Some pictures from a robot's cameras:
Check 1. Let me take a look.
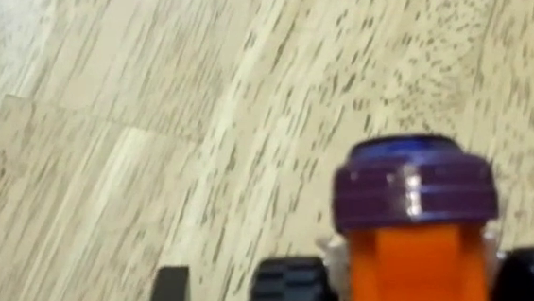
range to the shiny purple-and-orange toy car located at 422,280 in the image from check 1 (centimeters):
10
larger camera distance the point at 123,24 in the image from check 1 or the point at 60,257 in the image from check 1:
point at 123,24 in the image from check 1
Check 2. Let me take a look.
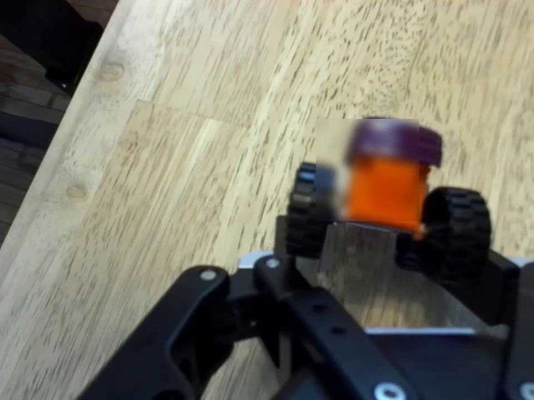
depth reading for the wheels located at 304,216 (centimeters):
12
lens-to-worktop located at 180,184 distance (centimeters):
19
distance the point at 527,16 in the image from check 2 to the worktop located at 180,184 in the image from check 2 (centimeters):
17
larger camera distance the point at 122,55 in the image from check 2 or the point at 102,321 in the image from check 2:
point at 122,55 in the image from check 2
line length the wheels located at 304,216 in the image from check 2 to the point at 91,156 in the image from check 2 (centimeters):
14
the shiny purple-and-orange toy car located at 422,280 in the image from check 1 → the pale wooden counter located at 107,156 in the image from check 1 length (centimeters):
11
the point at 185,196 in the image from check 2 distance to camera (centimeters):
19
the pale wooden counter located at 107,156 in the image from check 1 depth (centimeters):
19
